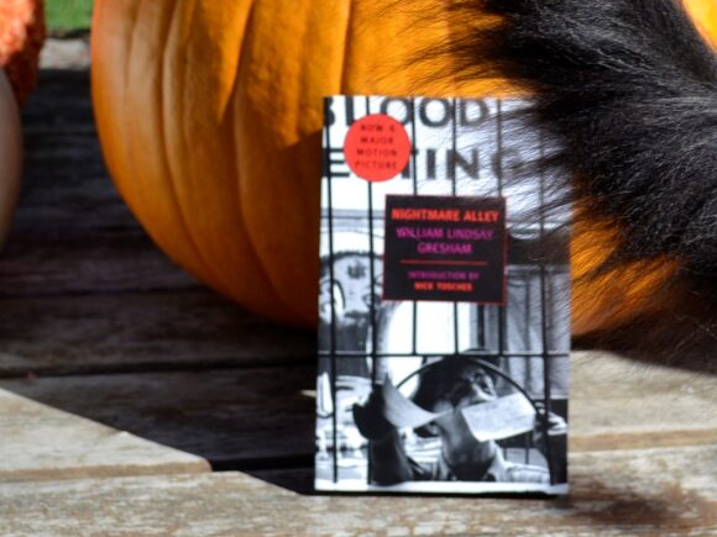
Measured across, the book cover comes to 13.0 centimeters.
The true length of the book cover, not its pixel size, is 20.3 centimeters.
The actual distance between the book cover at (x=440, y=300) and the orange pumpkin at (x=335, y=15) is close to 17.9 centimeters.
